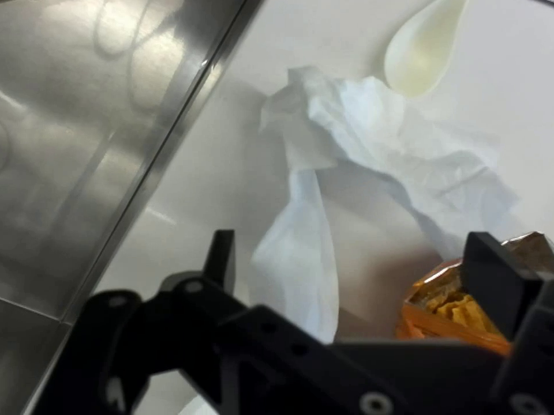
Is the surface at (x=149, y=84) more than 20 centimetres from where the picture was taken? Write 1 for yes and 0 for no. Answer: 1
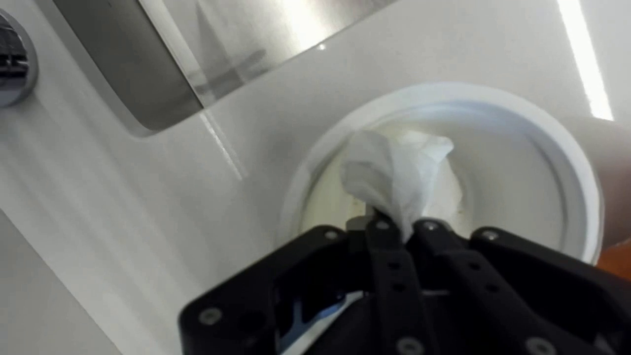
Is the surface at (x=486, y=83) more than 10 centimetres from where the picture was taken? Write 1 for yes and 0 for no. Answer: 1
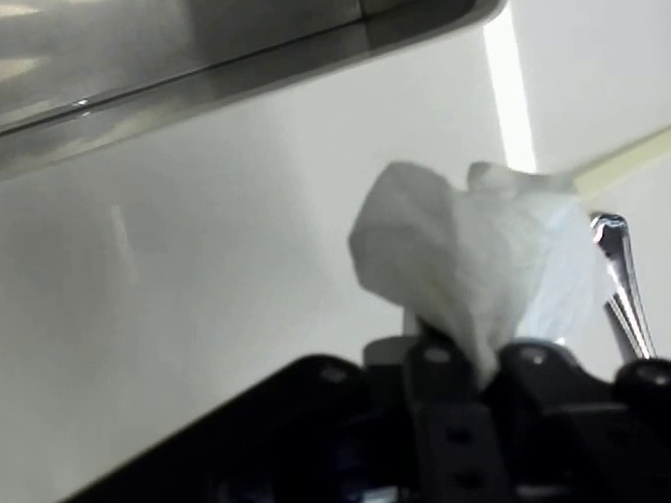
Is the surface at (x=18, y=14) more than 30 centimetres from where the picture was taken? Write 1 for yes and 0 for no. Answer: 1
